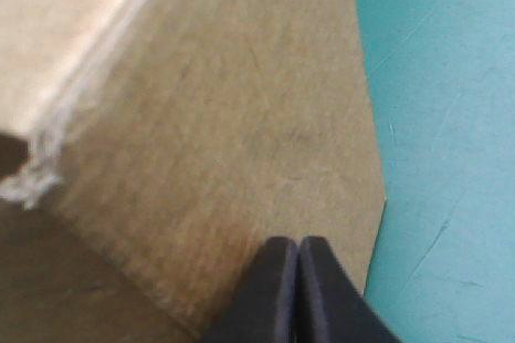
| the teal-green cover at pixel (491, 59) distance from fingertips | 19 centimeters |
